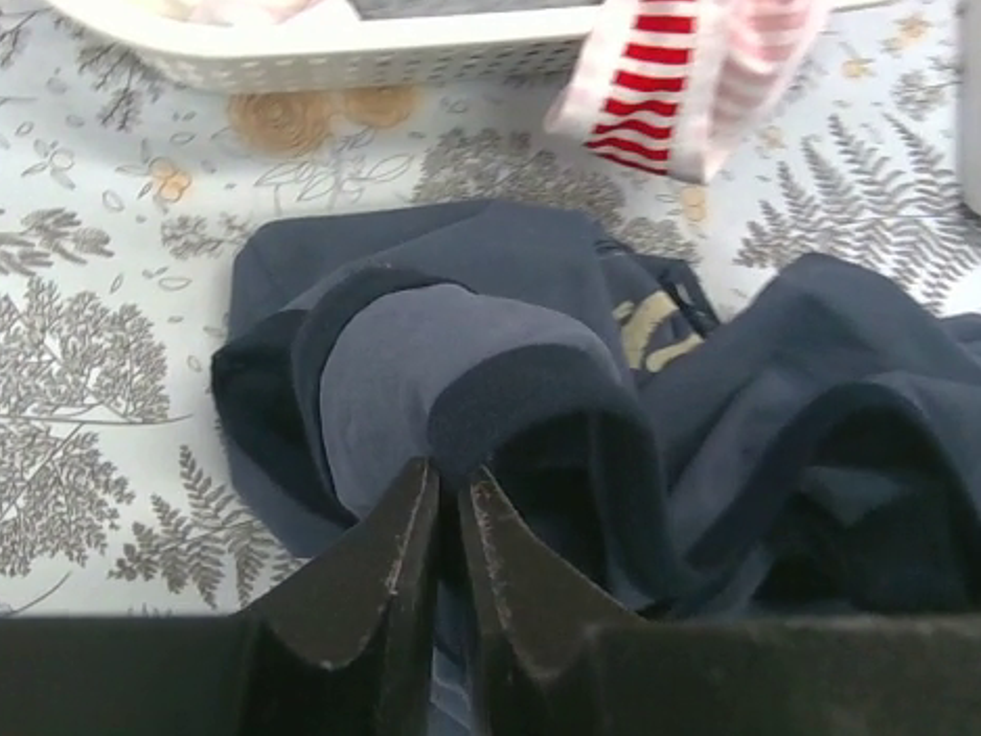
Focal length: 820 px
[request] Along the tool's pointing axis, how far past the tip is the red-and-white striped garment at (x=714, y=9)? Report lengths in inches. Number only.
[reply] 6.4
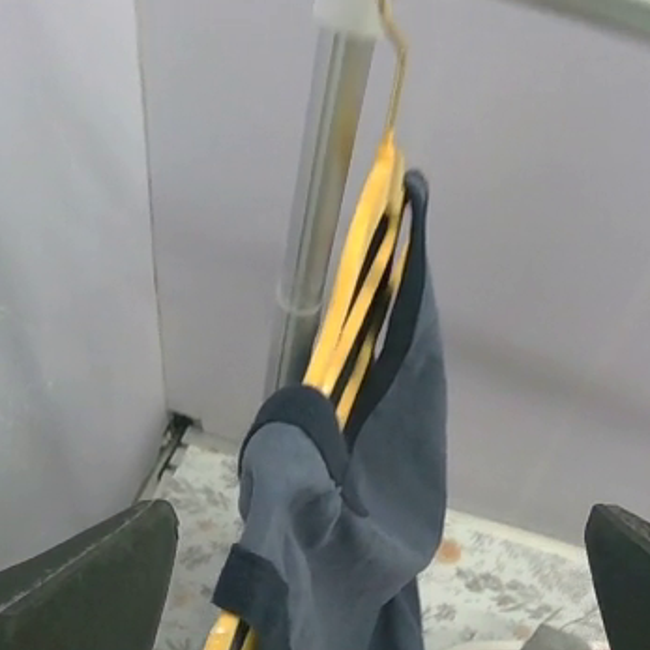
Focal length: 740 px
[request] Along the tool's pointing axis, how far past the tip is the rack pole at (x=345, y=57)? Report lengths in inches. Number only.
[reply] 7.2
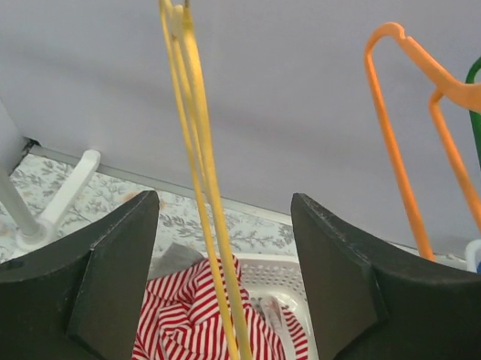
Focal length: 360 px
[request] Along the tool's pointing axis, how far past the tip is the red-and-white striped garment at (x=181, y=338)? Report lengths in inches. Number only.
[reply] 0.9
